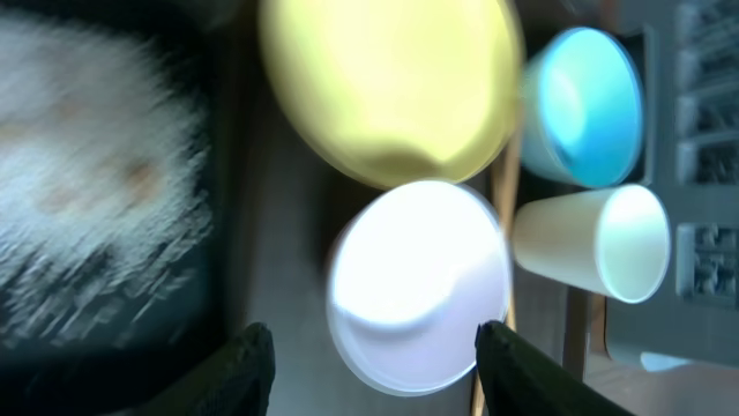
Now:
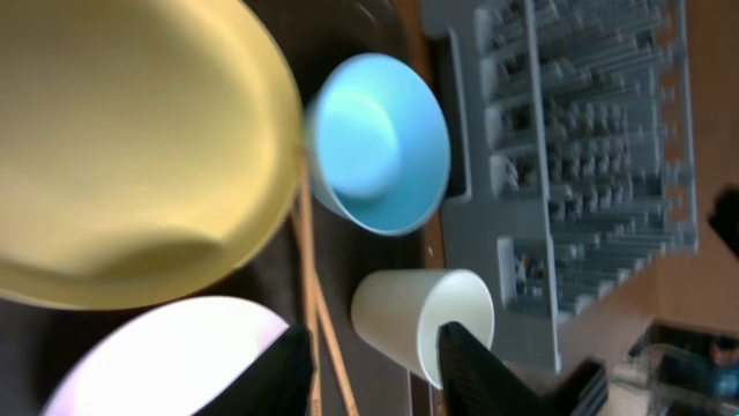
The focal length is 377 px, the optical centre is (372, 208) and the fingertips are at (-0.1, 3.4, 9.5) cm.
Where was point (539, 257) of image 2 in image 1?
[724, 251]
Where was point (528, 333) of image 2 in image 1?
[708, 321]
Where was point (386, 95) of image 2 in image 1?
[583, 70]
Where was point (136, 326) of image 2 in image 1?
[392, 195]
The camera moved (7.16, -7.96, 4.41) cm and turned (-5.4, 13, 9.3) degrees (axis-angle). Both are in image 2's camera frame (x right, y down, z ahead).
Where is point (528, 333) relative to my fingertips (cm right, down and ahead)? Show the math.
Same point in image 1: (708, 321)
Lens distortion: small
With the camera's turn undone = (708, 321) rotated by (5.4, -13, -9.3) degrees = (583, 229)
Shift in y = 229 − 333 = -104 px
Pixels from centre = 229 − 208 = 21 px
Depth = (focal length × move down − pixels from centre × move ahead) / shift = (377 × (-7.96) − 21 × 4.41) / (-104) = (-3000.92 − 92.61) / (-104) = -3093.53 / (-104) = 29.7 cm
Right of the camera = (x − centre x) × depth / focal length = (528 − 372) × 29.7 / 377 = 12.3 cm
Down from the camera = (y − centre y) × depth / focal length = (333 − 208) × 29.7 / 377 = 9.8 cm
Offset = (right, down, depth) − fingertips = (12.3, 9.8, 29.7) − (-0.1, 3.4, 9.5) = (12.4, 6.4, 20.2) cm
If I closed now, would that point be between the fingertips? no
